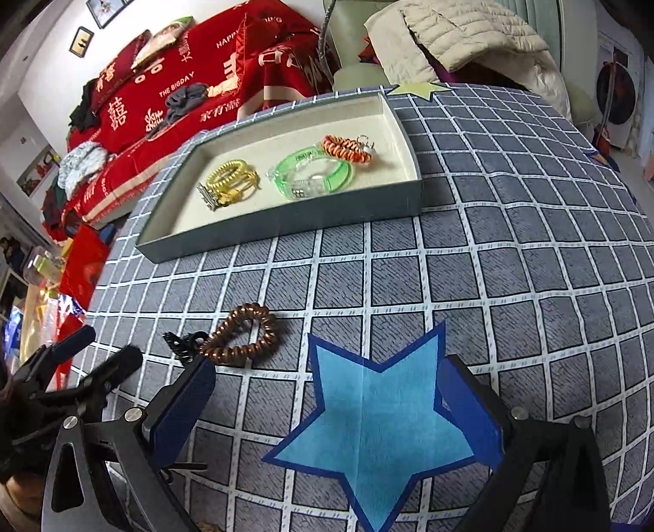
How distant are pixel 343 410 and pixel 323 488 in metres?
0.051

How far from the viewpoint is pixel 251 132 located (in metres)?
0.342

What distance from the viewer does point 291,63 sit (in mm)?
709

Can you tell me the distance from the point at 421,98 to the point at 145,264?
1.476 feet

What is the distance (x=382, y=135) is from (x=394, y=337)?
237 millimetres

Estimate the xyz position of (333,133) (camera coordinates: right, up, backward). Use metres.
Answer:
(0.009, 0.171, -0.309)

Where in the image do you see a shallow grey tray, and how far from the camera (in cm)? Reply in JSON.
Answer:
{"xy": [286, 230], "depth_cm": 21.8}

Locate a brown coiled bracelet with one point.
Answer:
(246,335)

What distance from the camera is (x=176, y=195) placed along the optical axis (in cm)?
30.9

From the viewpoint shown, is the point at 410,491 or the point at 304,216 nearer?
the point at 410,491

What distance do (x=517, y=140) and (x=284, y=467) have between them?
1.284 ft

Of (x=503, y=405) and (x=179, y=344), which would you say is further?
(x=179, y=344)

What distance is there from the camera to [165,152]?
1018 millimetres

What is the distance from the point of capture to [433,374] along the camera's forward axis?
0.436 ft

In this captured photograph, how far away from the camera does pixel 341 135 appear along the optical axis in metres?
0.301

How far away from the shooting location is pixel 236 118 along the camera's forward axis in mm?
892

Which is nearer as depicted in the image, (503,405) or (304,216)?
(503,405)

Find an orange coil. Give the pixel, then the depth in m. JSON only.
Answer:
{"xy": [346, 146], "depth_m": 0.238}

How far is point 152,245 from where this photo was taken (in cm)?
23.1

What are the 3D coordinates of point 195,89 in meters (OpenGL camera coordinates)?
(-0.723, 0.994, -1.091)

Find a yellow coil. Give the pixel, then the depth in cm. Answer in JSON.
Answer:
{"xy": [230, 174], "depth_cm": 29.9}

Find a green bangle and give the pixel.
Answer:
(311, 172)
